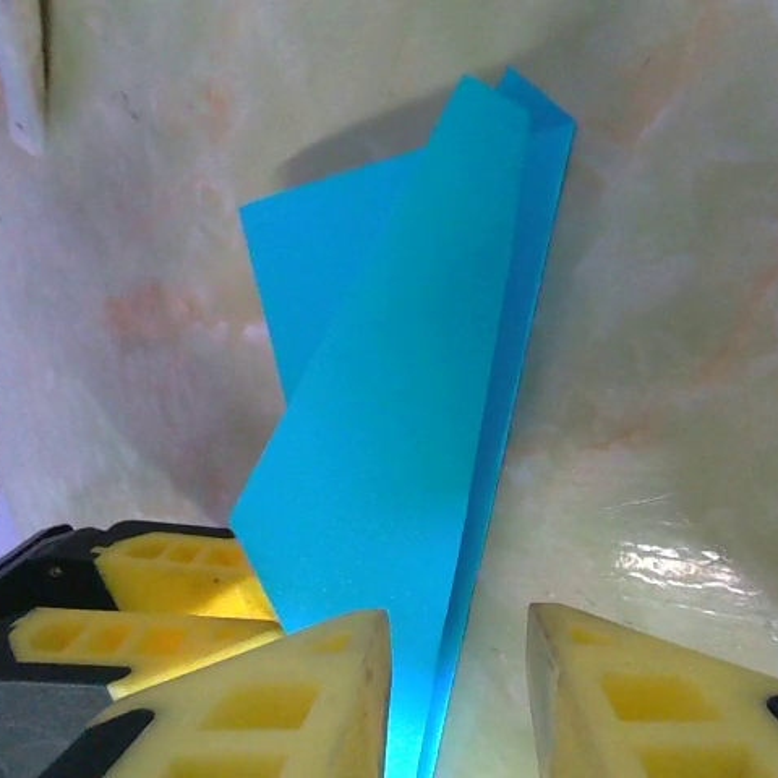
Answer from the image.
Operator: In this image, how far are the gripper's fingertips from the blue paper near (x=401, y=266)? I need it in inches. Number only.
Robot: 2.3
